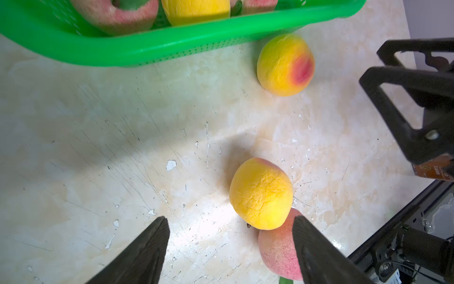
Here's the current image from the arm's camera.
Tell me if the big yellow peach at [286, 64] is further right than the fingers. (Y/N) Y.
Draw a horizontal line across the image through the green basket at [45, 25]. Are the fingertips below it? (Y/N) Y.
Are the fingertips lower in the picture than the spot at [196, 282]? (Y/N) N.
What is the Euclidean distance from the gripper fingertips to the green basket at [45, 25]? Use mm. Around 154 mm to the green basket at [45, 25].
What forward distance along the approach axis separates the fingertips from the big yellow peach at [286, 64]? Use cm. 14.5 cm forward.
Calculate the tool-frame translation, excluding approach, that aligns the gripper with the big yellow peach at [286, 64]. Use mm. The gripper should go 69 mm right and 74 mm up.
